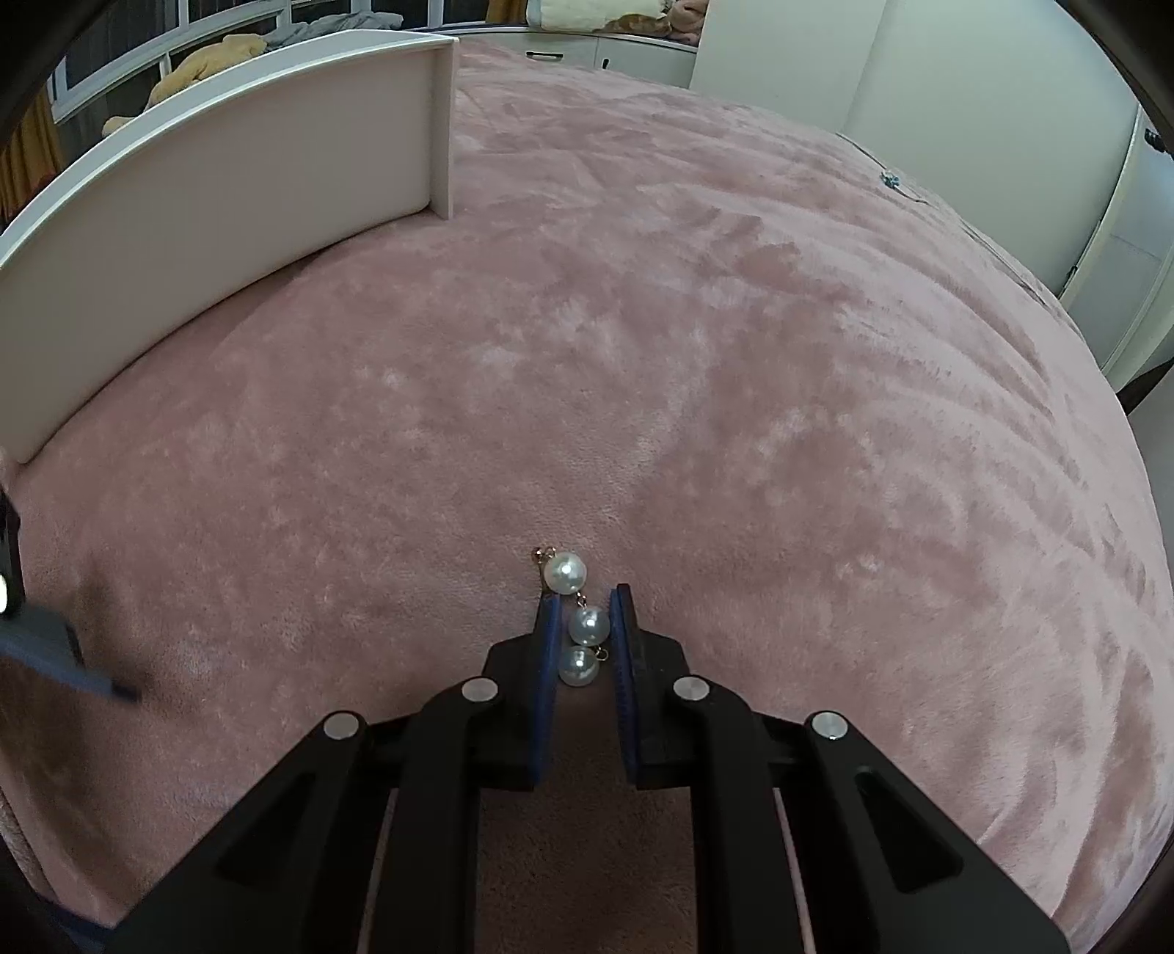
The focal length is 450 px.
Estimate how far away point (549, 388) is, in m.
0.143
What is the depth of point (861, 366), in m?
0.165
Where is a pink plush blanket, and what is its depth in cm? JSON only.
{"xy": [679, 349], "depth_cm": 15.8}
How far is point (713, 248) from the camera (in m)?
0.198
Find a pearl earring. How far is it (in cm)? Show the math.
Location: (564, 574)
Edge pixels: (562, 551), (592, 682)
Span in the image = sqrt((592 - 562)**2 + (682 - 551)**2) = 134 px
Actual span ~ 3.5 cm
Distance = focal length * actual span / span in the image = 450 * 3.5 / 134 = 11.8 cm
